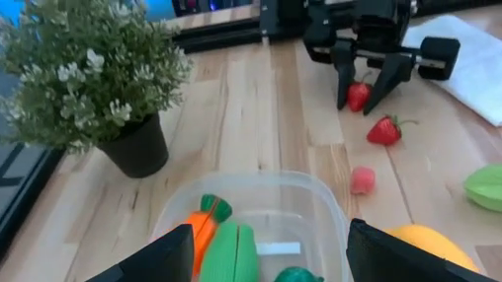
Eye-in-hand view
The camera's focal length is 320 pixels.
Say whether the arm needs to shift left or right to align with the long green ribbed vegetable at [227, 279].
Left

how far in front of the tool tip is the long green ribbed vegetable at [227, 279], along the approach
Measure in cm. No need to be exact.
11 centimetres

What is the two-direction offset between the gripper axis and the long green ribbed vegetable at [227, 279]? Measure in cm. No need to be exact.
Left by 2 centimetres, then down by 10 centimetres

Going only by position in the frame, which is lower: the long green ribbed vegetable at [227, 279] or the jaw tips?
The long green ribbed vegetable at [227, 279]

